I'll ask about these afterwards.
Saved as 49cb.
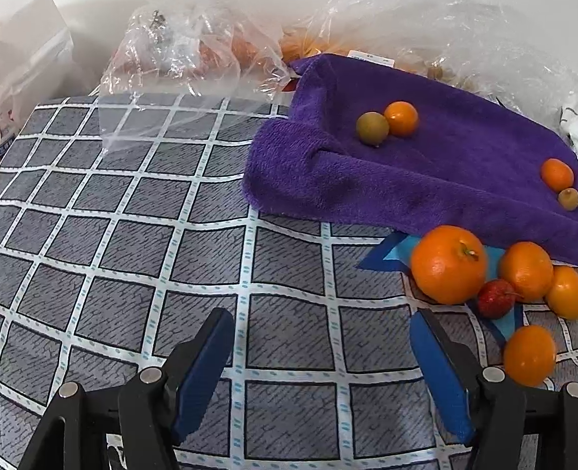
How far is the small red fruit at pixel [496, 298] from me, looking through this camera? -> 137 millimeters
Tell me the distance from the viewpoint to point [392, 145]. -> 235 millimeters
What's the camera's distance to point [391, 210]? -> 171 millimeters
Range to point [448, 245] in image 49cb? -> 135 millimeters
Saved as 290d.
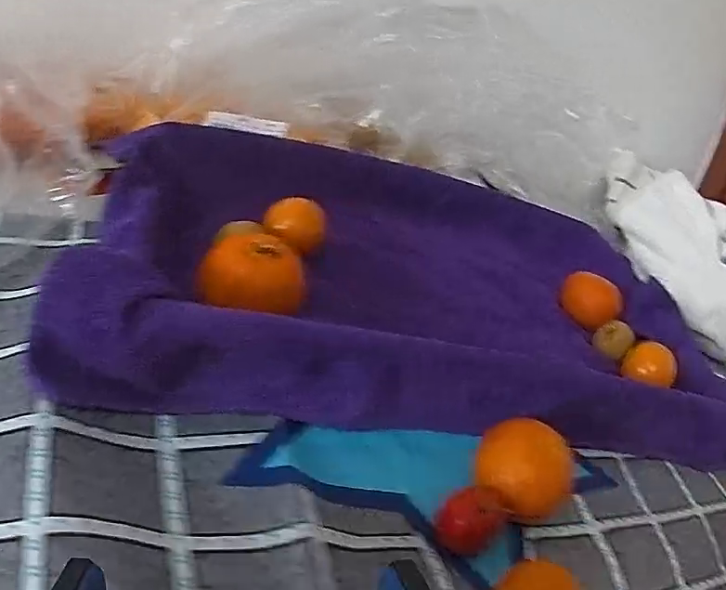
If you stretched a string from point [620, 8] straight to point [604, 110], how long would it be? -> 174 millimeters
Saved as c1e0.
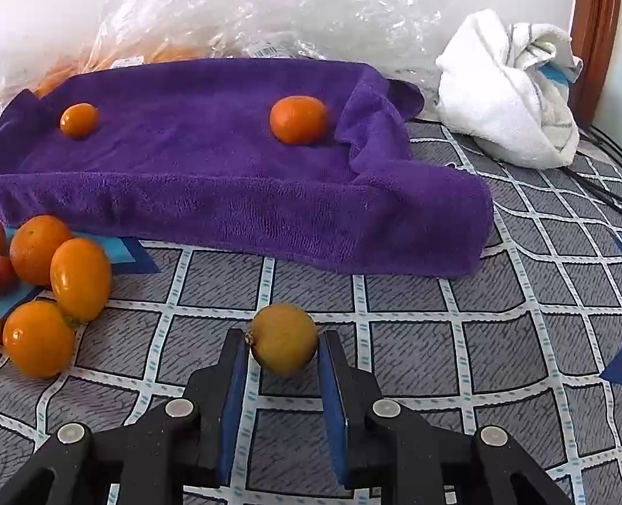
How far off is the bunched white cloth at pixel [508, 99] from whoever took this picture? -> 216 millimeters
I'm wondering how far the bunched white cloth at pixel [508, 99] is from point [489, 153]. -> 52 millimeters
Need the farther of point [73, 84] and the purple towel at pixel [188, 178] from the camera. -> point [73, 84]
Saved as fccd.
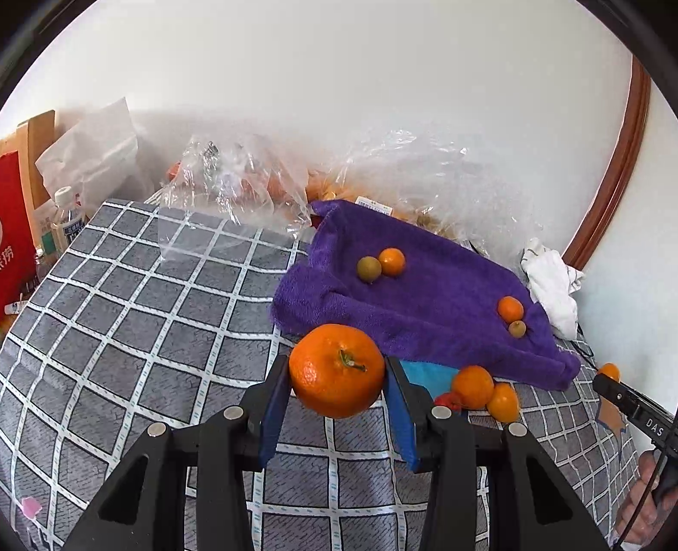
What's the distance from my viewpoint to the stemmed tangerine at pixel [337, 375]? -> 95 millimeters
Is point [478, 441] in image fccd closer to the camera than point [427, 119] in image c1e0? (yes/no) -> yes
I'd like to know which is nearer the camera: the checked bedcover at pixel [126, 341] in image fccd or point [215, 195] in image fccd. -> the checked bedcover at pixel [126, 341] in image fccd
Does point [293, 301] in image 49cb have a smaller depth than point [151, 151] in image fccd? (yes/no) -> yes
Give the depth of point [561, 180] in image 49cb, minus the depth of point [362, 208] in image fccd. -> -131 millimeters
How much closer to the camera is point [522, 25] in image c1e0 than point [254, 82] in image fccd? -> 118 millimeters
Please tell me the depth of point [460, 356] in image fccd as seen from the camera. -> 215 millimeters
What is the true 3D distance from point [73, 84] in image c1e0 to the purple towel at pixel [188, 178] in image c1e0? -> 289 millimeters
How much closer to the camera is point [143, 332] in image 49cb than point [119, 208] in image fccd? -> 99 millimeters
